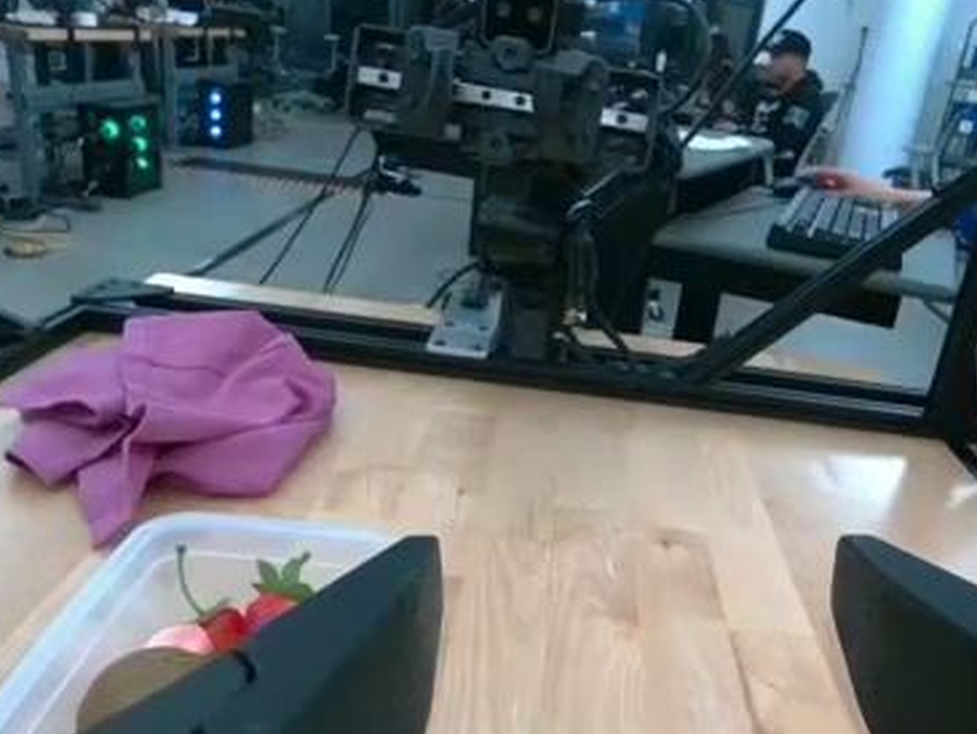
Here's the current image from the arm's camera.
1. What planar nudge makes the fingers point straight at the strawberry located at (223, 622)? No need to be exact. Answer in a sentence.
In the plane normal to the approach direction, the tool must move to align with the strawberry located at (223, 622) by 16 cm left and 15 cm down.
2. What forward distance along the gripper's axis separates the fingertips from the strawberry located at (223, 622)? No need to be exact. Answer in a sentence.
Moving straight along its axis, the tool tip reaches the level of the strawberry located at (223, 622) after 22 cm.
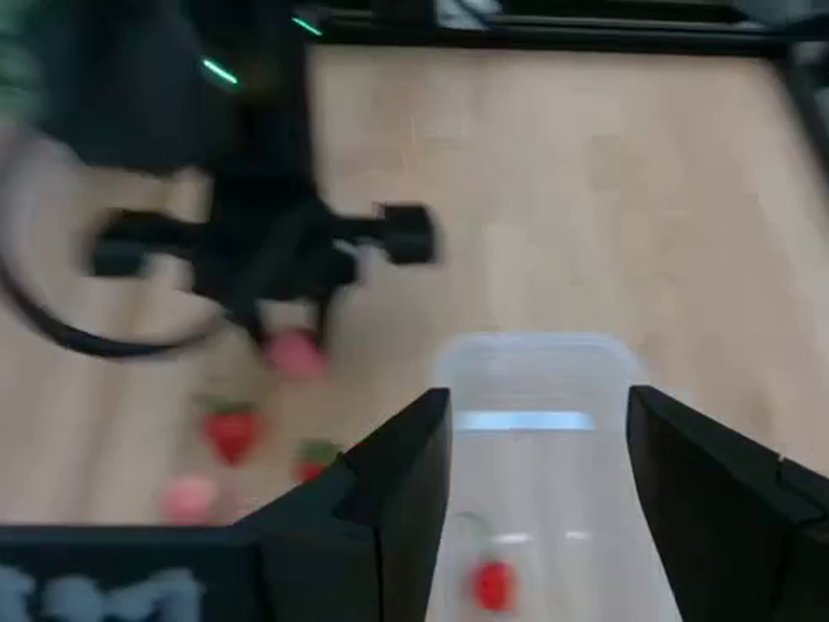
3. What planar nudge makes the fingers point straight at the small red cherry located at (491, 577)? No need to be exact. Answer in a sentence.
In the plane normal to the approach direction, the tool must move to align with the small red cherry located at (491, 577) by 1 cm left and 18 cm down.
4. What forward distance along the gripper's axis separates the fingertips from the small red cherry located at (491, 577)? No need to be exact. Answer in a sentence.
Moving straight along its axis, the tool tip reaches the level of the small red cherry located at (491, 577) after 13 cm.
